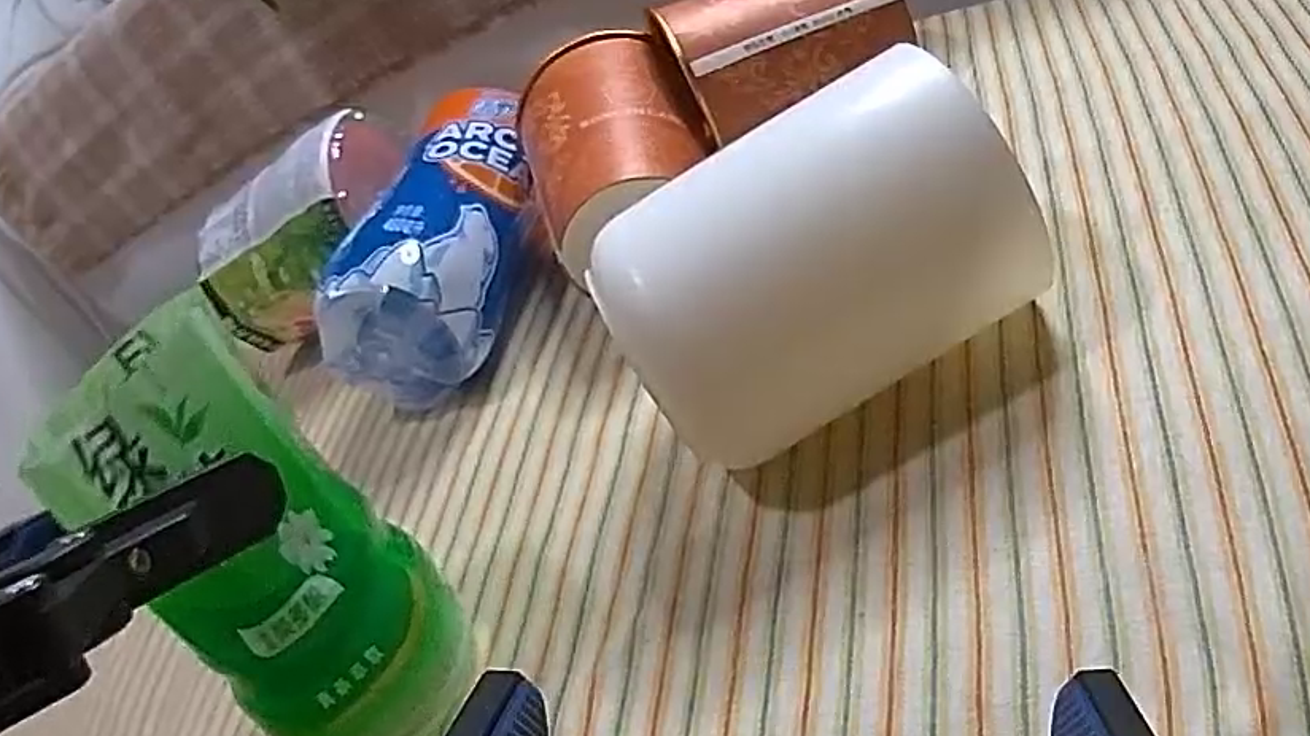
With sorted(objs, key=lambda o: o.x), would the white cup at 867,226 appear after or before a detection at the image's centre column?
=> after
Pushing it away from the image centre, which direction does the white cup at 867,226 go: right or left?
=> right
